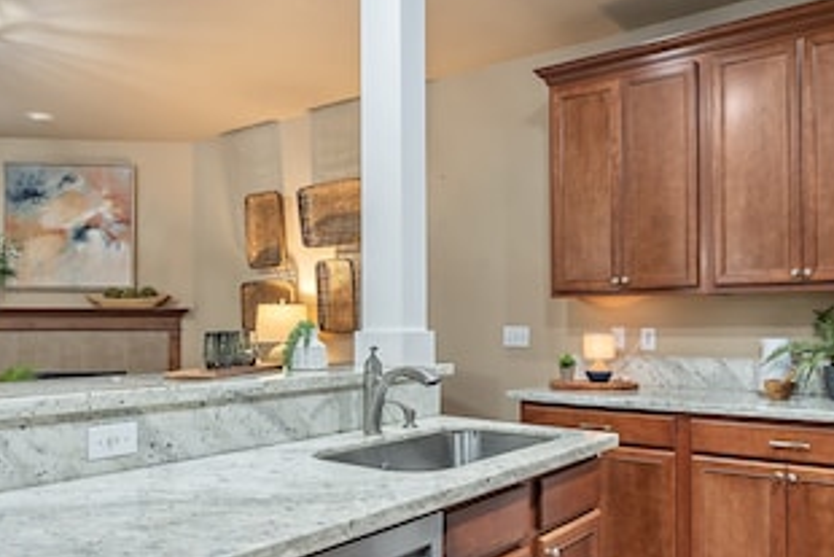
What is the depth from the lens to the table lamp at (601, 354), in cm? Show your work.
Edge pixels: (599, 332), (599, 383)
True size parallel to the image plane ≈ 25.1 cm
Apparent size = 383 - 332 = 51 px
Focal length ≈ 770 px
Distance from the camera = focal length · true size / apparent size = 770 · 25.1 / 51 = 379.0 cm
